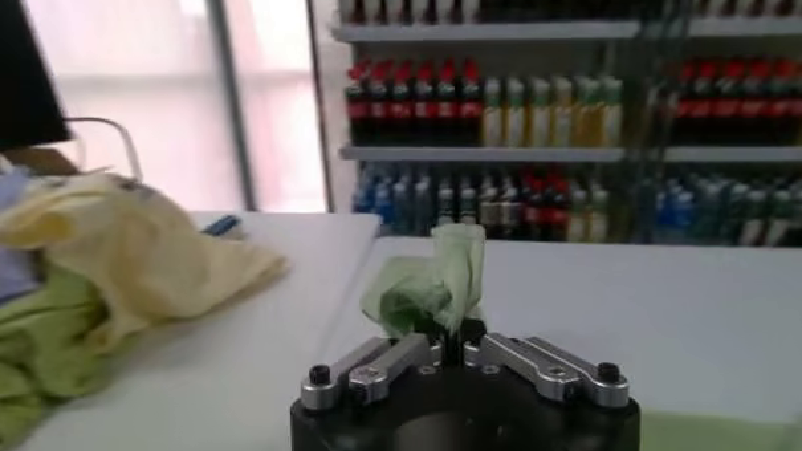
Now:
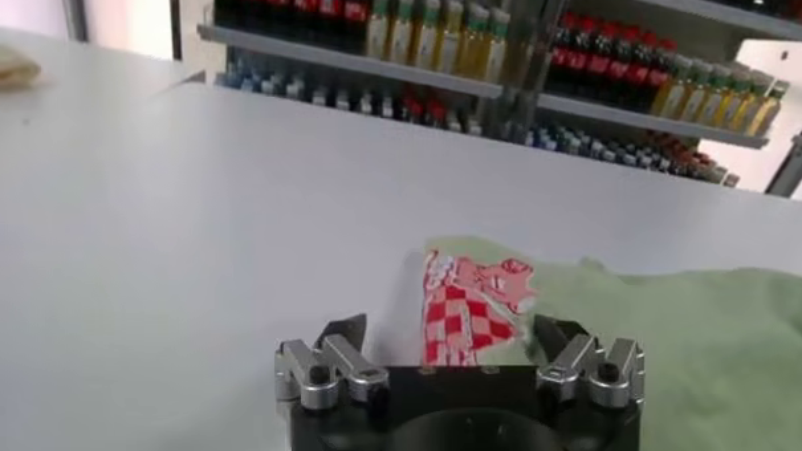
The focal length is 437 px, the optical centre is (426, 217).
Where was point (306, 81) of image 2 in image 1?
[432, 176]
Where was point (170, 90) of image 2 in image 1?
[370, 252]
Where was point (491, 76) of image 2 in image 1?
[609, 141]
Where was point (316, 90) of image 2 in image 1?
[441, 183]
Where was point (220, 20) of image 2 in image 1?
[356, 141]
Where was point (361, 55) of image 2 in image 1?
[480, 146]
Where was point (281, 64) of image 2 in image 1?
[408, 163]
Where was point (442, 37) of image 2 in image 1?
[555, 116]
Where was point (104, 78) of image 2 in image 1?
[318, 251]
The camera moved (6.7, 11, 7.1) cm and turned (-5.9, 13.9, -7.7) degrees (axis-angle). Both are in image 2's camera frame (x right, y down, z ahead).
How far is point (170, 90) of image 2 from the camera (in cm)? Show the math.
Match in image 1: (370, 252)
Lens distortion: small
With the camera's turn undone = (370, 252) rotated by (5.9, -13.9, 7.7) degrees = (256, 192)
Disparity in y = 192 − 90 = 102 px
Pixels from centre = 192 − 217 = -25 px
Depth = (focal length × move down − pixels from centre × move ahead) ÷ disparity = (437 × 11 − (-25) × 7.1) ÷ 102 = (4807 − (-177.5)) ÷ 102 = 4984.5 ÷ 102 = 48.9 cm
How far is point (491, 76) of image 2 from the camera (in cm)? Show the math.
Match in image 1: (609, 141)
Lens distortion: small
With the camera's turn undone = (609, 141) rotated by (5.9, -13.9, 7.7) degrees = (507, 118)
Disparity in y = 118 − 76 = 42 px
Pixels from centre = 118 − 217 = -99 px
Depth = (focal length × move down − pixels from centre × move ahead) ÷ disparity = (437 × 11 − (-99) × 7.1) ÷ 42 = (4807 − (-702.9)) ÷ 42 = 5509.9 ÷ 42 = 131.2 cm
